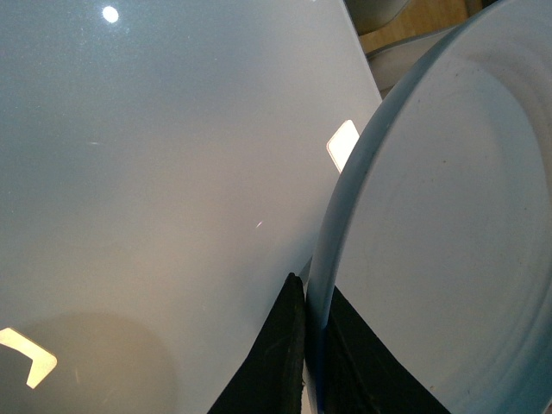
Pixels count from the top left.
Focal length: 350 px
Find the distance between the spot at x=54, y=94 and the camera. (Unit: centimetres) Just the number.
30.8
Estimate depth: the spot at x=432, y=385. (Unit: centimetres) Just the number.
15.8
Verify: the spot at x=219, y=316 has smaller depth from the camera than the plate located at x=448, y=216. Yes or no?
No
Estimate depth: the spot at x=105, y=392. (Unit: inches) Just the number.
13.4
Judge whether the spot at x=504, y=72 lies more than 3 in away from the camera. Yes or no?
Yes
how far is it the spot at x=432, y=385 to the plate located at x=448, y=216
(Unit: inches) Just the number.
3.2
